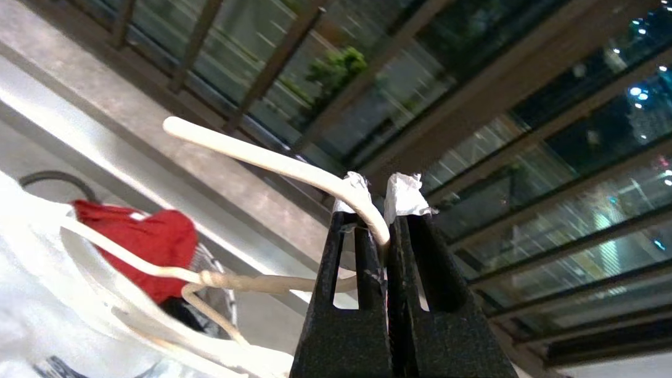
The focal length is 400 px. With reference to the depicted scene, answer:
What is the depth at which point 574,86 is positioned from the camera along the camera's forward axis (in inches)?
22.06

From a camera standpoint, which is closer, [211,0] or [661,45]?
[661,45]

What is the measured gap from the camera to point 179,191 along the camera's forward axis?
892mm

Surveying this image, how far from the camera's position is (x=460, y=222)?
81.5 centimetres

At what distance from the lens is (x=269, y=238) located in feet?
2.835

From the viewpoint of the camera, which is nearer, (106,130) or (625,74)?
(625,74)

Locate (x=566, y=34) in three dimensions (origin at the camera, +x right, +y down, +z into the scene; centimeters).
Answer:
(29.9, -20.0, 51.4)

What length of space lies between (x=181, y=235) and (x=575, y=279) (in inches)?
30.76

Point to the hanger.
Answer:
(267,163)

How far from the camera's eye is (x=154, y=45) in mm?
772

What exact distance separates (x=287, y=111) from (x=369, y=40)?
0.225 metres

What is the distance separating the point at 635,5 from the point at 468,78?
0.211 metres

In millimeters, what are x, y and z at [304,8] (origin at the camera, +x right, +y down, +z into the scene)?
(-47, -271, 608)

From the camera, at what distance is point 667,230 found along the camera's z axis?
0.683 metres

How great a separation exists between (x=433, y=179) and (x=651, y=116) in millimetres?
344

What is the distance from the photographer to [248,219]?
841mm

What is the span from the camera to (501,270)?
84.8cm

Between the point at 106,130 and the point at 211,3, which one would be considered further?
the point at 106,130
